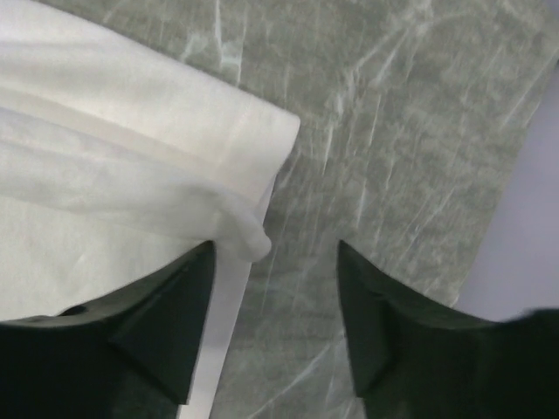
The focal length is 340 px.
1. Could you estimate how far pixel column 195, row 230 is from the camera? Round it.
15 centimeters.
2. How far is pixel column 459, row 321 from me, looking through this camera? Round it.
7 centimeters.
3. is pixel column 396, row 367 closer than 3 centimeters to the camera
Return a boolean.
False
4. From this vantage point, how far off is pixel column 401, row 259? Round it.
21 centimeters.
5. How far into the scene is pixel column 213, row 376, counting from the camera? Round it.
16 centimeters.
